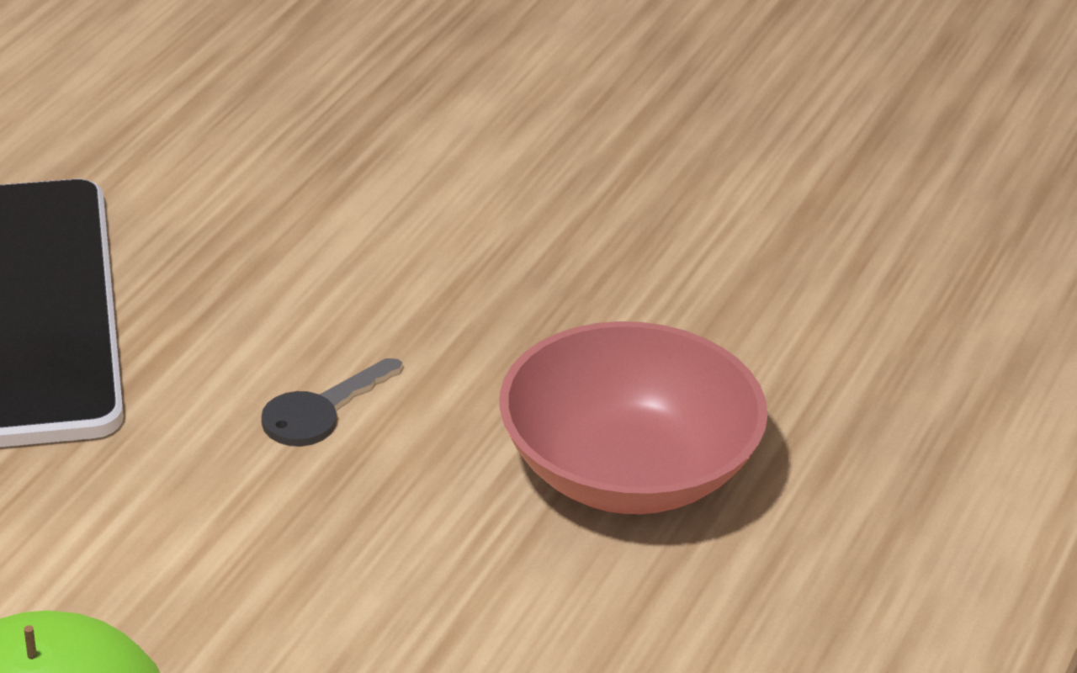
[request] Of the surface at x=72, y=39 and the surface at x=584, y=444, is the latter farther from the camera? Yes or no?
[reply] No
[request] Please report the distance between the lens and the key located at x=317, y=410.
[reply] 84.4 cm.
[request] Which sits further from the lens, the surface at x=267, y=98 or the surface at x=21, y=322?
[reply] My answer is the surface at x=267, y=98.
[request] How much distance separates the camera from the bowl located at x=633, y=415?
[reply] I'd say 84.6 cm.
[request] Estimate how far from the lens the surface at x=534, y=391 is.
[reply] 83.3 cm from the camera.
